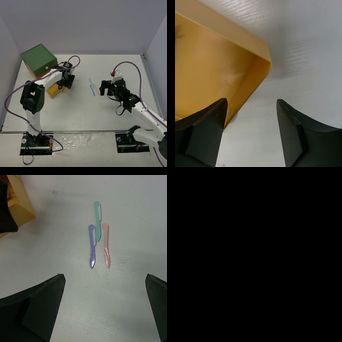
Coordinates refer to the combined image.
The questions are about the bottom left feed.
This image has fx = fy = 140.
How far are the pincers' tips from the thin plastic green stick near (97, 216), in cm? About 22 centimeters from the thin plastic green stick near (97, 216).
